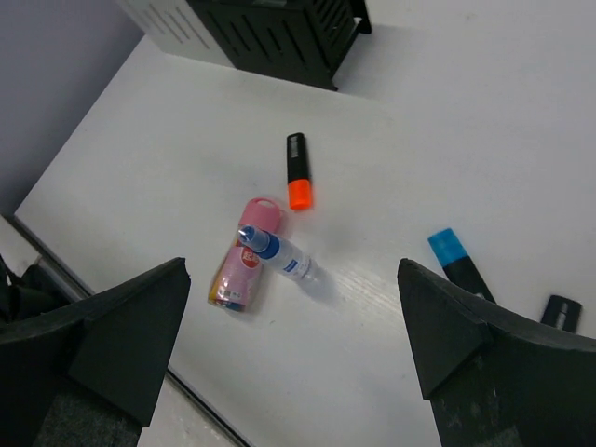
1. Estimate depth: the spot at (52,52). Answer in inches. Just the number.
25.1
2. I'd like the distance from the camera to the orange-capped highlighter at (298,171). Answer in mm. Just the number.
440
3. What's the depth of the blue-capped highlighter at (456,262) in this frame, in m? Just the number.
0.338
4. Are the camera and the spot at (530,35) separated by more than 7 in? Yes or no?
yes
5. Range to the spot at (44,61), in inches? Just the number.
25.0
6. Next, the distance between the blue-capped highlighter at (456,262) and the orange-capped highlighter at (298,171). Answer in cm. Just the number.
20.5
